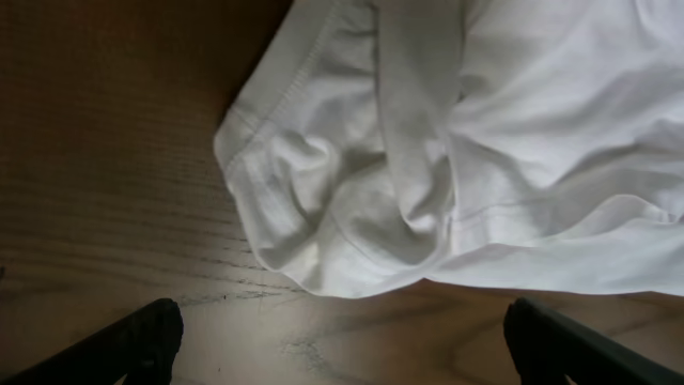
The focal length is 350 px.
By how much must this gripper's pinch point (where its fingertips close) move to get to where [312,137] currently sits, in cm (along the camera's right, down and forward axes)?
(-1.6, -6.3, 8.6)

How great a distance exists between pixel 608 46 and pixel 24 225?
0.312 meters

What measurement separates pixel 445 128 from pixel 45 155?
0.197 meters

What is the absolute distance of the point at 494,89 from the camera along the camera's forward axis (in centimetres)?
18.2

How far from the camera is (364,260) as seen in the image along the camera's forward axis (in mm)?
194

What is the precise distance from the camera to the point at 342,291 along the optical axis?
205mm

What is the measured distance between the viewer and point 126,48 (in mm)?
155

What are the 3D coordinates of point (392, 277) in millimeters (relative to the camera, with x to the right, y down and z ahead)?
(28, 49, 204)

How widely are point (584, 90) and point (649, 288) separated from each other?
157 mm

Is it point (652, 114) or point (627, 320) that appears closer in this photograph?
point (652, 114)

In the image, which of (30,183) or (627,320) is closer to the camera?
(30,183)

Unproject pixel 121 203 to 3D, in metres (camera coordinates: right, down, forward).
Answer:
(-0.112, 0.005, 0.173)

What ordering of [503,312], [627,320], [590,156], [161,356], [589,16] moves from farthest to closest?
1. [627,320]
2. [503,312]
3. [590,156]
4. [589,16]
5. [161,356]

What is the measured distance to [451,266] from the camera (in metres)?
0.207

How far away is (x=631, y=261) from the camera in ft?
0.728

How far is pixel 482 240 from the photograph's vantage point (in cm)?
19.4

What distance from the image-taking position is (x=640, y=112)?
0.194m

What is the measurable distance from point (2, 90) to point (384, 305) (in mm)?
220

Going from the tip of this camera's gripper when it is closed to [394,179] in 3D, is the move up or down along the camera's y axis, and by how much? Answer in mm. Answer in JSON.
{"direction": "up", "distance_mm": 42}

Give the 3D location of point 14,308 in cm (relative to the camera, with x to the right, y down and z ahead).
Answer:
(-17.1, 5.9, 17.8)

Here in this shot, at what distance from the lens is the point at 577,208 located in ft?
0.656

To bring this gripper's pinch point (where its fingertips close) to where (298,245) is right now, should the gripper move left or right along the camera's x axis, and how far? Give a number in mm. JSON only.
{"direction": "left", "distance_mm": 25}

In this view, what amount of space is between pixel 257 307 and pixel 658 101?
25.6 centimetres

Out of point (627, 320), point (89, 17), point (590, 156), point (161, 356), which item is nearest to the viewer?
point (161, 356)

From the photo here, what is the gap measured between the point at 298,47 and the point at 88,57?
0.094 metres

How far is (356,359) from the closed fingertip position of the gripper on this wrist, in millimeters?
150

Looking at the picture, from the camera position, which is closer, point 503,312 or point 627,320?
point 503,312
